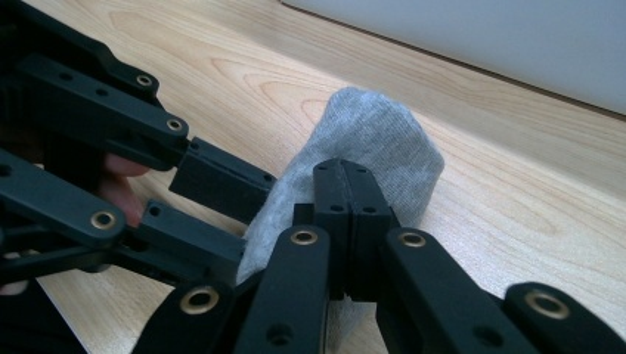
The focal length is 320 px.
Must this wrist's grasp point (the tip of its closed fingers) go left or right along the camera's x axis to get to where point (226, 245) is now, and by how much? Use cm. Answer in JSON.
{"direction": "left", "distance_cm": 3.1}

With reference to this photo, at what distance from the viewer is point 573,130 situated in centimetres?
14.4

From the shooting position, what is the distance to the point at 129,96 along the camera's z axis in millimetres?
97

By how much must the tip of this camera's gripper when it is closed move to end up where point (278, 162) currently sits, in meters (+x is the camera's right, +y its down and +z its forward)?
(-0.025, -0.013, 0.039)

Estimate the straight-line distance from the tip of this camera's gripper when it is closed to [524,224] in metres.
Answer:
0.073

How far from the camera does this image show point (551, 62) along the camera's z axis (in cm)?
14.4

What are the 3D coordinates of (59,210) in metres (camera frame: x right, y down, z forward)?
(-0.059, 0.008, 0.074)

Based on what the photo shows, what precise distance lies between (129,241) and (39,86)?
2.06 inches

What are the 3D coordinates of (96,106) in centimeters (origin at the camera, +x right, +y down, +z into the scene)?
(-6.6, -2.1, 9.7)

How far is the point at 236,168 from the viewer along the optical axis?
0.381 ft

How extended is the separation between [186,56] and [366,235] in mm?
192

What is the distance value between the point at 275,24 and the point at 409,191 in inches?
6.96

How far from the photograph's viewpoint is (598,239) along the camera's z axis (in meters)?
0.115

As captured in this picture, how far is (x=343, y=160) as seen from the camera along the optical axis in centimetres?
9.1

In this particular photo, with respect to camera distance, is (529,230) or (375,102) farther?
(529,230)

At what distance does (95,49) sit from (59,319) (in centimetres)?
10.2

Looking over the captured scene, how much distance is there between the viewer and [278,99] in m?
0.177

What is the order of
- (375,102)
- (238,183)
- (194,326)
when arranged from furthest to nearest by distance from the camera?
(238,183) → (375,102) → (194,326)

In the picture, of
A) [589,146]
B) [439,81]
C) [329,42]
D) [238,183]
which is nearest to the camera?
[238,183]

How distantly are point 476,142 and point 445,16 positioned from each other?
6.7 cm

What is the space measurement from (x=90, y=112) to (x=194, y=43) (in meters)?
0.142

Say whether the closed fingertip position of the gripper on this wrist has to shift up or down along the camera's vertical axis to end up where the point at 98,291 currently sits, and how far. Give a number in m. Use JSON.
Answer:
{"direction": "down", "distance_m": 0.038}

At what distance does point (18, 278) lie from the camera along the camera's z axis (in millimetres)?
68

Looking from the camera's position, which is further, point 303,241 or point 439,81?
point 439,81

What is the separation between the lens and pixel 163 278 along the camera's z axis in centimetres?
8.8

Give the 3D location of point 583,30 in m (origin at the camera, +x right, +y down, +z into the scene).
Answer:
(0.108, -0.059, 0.127)
